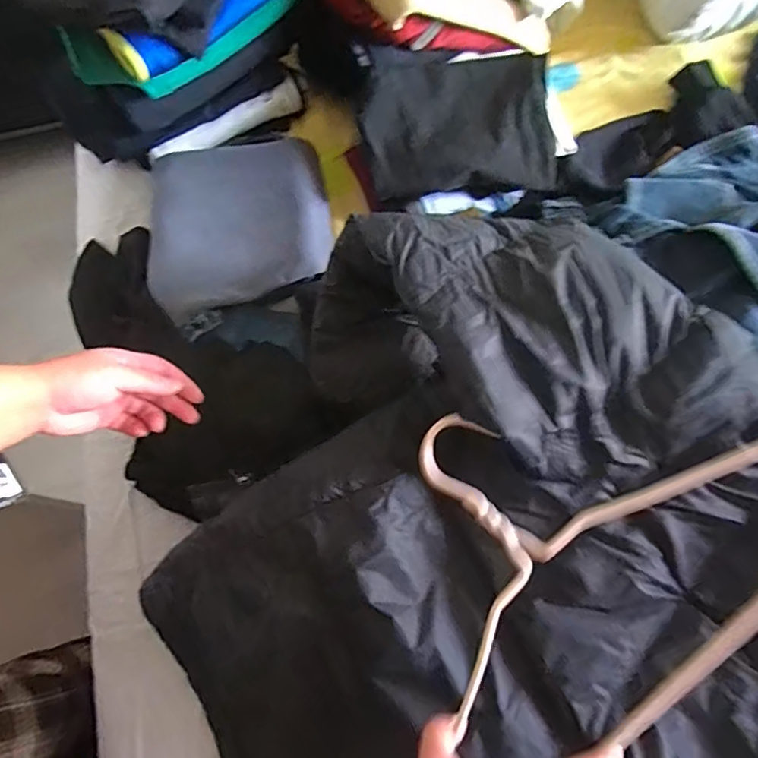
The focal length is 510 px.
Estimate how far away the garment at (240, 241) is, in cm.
63.5
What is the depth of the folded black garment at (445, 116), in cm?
63.8
